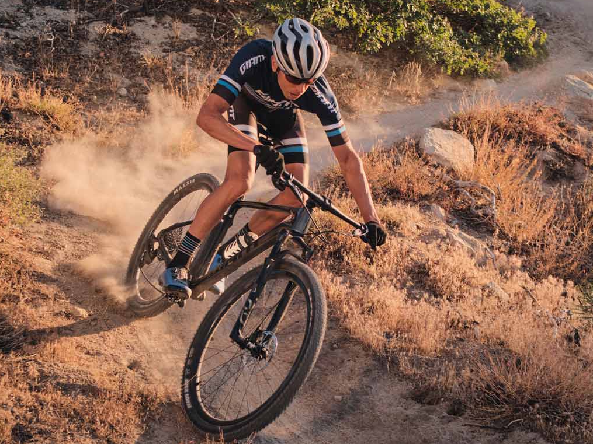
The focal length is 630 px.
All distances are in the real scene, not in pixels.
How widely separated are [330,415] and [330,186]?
14.2 ft

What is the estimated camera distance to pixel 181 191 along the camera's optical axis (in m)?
5.86

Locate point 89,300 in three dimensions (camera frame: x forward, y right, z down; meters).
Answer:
(6.10, -1.91, 0.73)

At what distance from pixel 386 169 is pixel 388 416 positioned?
5110 mm

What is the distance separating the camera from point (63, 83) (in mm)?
10781

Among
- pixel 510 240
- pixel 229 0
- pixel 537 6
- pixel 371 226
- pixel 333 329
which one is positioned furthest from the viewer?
pixel 537 6

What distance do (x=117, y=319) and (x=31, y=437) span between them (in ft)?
5.88

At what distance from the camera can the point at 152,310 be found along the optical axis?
5611mm

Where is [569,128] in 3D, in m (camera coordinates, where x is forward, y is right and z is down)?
(12.30, 5.52, -1.90)

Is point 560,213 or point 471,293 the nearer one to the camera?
point 471,293

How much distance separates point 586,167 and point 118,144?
8.09 metres

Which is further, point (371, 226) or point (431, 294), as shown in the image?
point (431, 294)

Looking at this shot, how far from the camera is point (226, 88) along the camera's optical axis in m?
4.67

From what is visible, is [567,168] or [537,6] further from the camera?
[537,6]

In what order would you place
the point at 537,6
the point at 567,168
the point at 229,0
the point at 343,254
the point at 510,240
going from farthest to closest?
the point at 537,6
the point at 229,0
the point at 567,168
the point at 510,240
the point at 343,254

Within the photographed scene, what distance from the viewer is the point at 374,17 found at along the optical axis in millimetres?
12685

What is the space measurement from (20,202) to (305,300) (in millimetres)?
4201

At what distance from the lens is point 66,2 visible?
1279cm

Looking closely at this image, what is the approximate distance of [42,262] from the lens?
21.2 ft

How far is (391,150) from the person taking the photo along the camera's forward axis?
10296mm

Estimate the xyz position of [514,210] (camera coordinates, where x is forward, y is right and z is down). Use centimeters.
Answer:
(949, 337, -17)

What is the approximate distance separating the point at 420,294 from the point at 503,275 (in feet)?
5.05

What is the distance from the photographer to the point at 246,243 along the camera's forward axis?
501 cm
